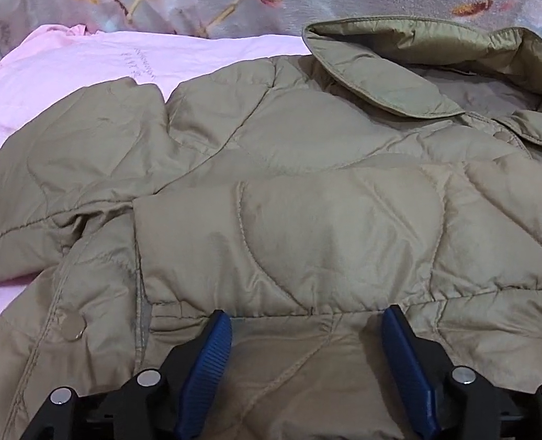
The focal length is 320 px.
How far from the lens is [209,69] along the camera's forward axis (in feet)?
1.022

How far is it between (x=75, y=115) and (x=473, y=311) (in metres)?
0.268

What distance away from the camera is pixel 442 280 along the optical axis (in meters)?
0.110

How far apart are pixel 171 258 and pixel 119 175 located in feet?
0.255

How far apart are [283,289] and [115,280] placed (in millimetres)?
69

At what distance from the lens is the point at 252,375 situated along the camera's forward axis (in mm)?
93

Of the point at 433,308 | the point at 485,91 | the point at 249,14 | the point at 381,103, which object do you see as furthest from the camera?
the point at 249,14

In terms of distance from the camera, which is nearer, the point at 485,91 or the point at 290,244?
the point at 290,244

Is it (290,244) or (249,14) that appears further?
(249,14)

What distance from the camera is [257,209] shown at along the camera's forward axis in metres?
0.126

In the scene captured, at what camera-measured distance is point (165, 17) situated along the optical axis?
1.257 feet

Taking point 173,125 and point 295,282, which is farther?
point 173,125

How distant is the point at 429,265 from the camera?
0.113m

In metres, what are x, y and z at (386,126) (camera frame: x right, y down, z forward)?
(0.071, -0.059, 0.187)

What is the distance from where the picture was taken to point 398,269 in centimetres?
11.2

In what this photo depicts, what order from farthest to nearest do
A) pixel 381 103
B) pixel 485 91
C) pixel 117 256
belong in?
pixel 485 91
pixel 381 103
pixel 117 256

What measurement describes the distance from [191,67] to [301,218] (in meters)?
0.272

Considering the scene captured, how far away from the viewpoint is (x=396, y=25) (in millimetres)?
209

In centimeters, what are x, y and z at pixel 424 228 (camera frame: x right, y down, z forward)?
(6.2, 0.3, 11.9)

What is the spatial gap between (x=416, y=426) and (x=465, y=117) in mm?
208

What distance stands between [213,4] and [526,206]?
0.421 metres

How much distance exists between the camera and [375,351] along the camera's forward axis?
0.315ft

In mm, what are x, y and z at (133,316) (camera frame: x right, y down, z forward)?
(-54, 36, 112)
